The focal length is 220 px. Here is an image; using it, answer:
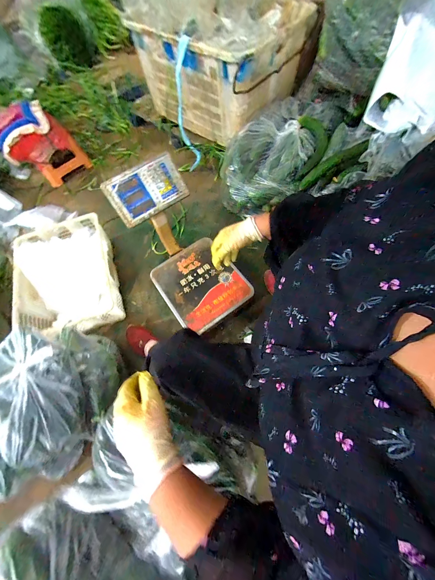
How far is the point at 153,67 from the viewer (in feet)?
3.321

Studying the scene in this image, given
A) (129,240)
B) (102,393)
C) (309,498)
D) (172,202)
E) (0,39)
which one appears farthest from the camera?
(0,39)

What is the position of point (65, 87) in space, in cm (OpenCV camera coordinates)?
(-124.1, -165.5, 181.3)

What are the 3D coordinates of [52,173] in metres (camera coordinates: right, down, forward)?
(-0.945, -0.669, 1.274)

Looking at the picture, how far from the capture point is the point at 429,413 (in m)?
0.145

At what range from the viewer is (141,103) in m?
1.346

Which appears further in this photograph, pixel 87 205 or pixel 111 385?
pixel 87 205

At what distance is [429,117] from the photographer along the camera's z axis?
1.993ft

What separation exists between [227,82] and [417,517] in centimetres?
115.7

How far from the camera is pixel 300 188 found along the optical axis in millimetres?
780

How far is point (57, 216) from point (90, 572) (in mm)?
1296

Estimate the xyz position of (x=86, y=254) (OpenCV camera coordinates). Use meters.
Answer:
(-0.598, -0.162, 1.011)

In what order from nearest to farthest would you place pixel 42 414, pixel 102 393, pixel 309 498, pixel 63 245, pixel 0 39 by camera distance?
pixel 309 498
pixel 42 414
pixel 102 393
pixel 63 245
pixel 0 39

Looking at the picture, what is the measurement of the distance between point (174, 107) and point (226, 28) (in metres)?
0.362

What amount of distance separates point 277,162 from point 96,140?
1349 millimetres

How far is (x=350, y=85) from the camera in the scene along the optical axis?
2.749 feet

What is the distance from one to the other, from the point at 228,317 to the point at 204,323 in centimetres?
13.8

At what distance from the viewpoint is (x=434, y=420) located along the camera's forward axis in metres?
0.141

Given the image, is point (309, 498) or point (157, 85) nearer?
point (309, 498)

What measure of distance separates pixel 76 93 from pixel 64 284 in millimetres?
1821

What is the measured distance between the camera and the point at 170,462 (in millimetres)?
265

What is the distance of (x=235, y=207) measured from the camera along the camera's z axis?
35.57 inches

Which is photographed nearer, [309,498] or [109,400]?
[309,498]
